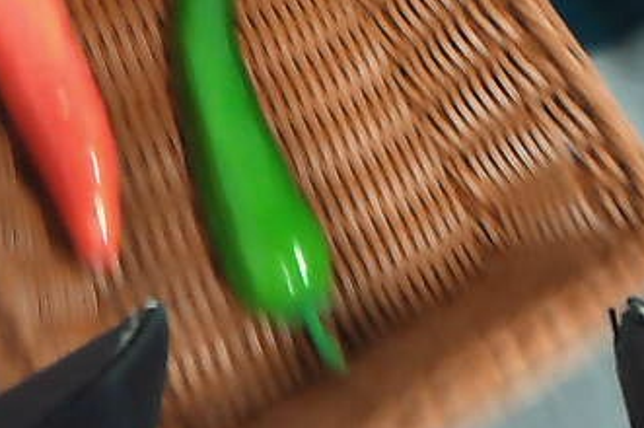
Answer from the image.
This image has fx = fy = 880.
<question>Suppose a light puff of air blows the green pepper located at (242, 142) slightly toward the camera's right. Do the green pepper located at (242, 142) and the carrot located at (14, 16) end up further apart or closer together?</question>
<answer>further apart</answer>
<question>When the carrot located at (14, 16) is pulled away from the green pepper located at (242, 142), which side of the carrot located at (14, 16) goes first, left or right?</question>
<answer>left</answer>
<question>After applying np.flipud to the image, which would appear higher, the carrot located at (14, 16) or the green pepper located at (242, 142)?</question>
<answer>the green pepper</answer>
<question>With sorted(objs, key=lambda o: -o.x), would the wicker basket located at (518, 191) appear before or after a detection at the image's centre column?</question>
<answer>before</answer>
